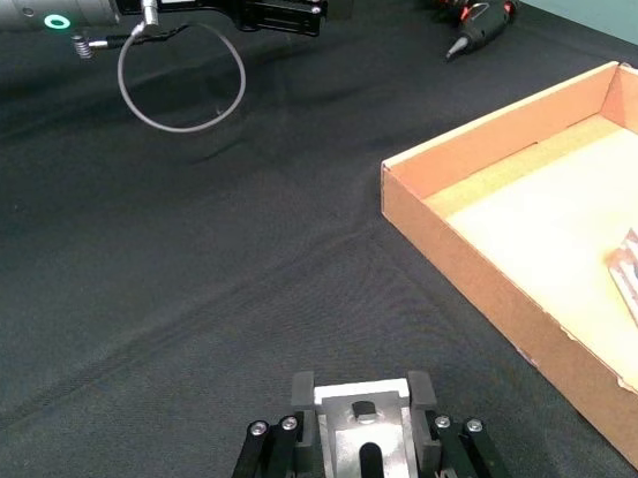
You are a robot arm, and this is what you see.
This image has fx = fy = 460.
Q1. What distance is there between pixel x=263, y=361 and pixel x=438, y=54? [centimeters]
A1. 33.5

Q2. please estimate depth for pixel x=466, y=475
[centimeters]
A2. 11.7

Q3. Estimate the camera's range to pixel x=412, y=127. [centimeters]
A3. 34.5

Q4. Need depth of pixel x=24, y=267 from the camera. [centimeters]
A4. 27.8

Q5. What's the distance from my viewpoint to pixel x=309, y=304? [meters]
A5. 0.243

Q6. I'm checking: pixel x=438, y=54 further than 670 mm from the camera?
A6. No.

